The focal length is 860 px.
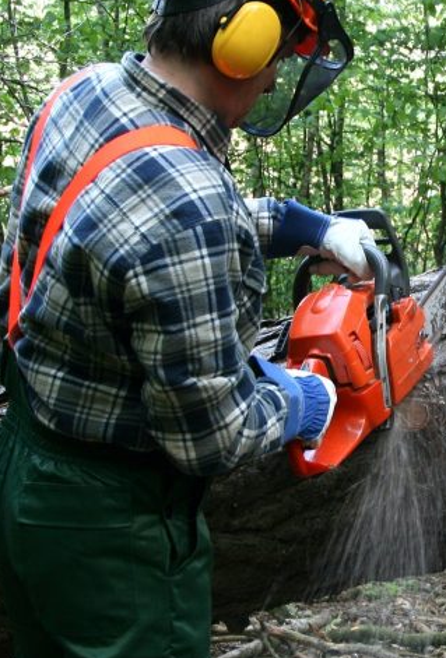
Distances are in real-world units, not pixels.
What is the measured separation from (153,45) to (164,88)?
100 millimetres

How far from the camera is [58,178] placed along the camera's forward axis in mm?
1500

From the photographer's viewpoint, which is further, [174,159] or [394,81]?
[394,81]

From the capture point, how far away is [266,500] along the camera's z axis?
7.73 feet

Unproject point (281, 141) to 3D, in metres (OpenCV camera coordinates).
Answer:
(0.69, -2.20, 10.19)

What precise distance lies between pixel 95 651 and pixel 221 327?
60cm

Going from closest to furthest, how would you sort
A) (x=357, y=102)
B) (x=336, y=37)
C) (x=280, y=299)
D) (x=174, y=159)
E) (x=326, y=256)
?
(x=174, y=159) < (x=336, y=37) < (x=326, y=256) < (x=357, y=102) < (x=280, y=299)

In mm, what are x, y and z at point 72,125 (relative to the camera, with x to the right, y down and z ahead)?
(-260, -352, 1505)

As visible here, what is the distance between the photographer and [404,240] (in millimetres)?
10134

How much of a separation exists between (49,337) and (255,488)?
1019mm

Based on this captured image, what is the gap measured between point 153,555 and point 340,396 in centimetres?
80

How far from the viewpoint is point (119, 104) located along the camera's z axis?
4.88 ft

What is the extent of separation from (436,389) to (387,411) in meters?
0.35

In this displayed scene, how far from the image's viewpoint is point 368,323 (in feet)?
7.12

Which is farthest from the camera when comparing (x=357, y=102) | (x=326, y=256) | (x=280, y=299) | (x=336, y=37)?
(x=280, y=299)

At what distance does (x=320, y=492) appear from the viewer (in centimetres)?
238

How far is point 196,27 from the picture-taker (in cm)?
148

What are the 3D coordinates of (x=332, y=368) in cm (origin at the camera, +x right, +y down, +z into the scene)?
(26, 9, 208)

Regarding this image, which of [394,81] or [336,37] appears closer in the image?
[336,37]

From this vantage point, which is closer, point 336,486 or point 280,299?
point 336,486

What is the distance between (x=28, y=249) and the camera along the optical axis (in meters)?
1.58

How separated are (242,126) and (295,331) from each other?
54cm

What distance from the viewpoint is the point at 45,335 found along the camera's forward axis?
4.89 ft
